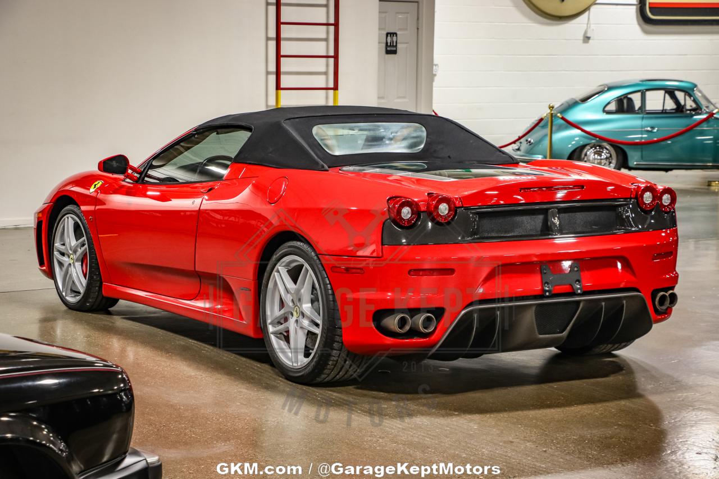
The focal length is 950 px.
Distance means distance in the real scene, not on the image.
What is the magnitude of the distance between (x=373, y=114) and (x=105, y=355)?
1.82m

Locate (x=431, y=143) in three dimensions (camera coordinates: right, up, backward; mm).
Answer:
(364, 485, -4785)

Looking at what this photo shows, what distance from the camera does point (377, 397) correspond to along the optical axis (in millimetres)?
4008

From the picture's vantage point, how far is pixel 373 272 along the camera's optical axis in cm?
374

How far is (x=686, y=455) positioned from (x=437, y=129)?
220cm

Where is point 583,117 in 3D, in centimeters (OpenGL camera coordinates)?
(338, 184, -1431)

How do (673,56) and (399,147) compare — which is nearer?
(399,147)

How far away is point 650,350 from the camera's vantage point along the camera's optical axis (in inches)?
191

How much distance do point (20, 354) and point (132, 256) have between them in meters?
3.21

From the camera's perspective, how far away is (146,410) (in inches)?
151

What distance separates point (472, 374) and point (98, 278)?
2.43 meters

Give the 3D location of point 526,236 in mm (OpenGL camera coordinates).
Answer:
(679, 11, -3865)

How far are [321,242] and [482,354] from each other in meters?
0.81

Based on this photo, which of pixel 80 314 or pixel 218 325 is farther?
pixel 80 314

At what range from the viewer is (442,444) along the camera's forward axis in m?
3.38

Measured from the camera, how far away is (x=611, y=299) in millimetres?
3965

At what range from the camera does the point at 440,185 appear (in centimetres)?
386

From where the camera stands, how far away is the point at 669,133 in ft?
48.1

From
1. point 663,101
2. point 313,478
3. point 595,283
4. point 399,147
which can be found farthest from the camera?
point 663,101

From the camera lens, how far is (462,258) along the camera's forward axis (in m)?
3.72

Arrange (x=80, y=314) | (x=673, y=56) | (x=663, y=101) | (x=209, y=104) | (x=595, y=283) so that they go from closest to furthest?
(x=595, y=283) → (x=80, y=314) → (x=209, y=104) → (x=663, y=101) → (x=673, y=56)

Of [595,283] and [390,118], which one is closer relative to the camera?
[595,283]

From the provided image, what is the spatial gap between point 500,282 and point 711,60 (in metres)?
17.5
